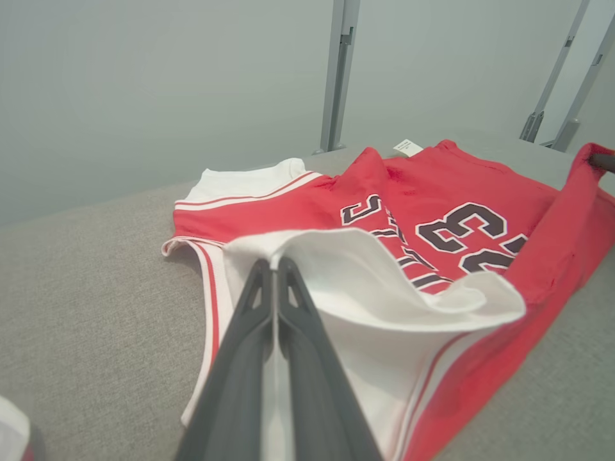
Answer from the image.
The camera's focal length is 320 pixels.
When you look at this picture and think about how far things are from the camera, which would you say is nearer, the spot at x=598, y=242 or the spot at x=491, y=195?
the spot at x=598, y=242
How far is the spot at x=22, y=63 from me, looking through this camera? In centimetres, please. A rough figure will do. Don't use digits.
thirty-seven centimetres
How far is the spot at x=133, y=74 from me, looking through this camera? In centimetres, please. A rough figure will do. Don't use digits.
forty-six centimetres
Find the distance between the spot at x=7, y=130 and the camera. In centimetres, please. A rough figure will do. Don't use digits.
forty centimetres
